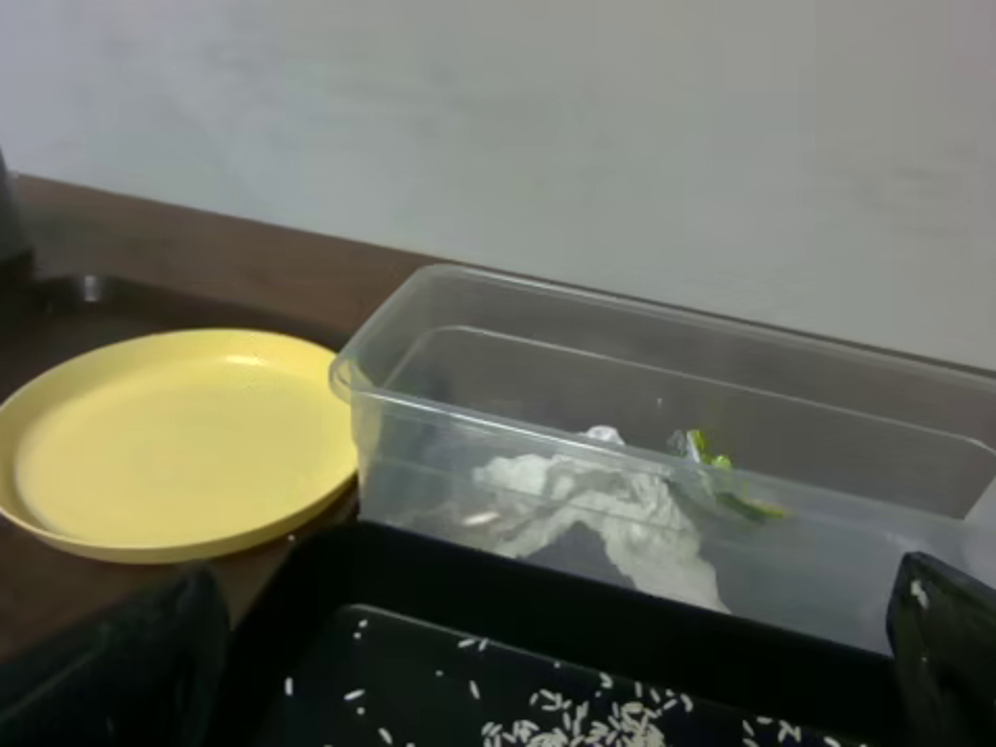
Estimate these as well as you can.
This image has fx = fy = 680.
left or right for the yellow plate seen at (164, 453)
Return JSON.
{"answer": "left"}
Determine if the end effector, advanced 400 mm along its pointing direction, would still be short of the yellow plate. Return JSON.
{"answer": false}
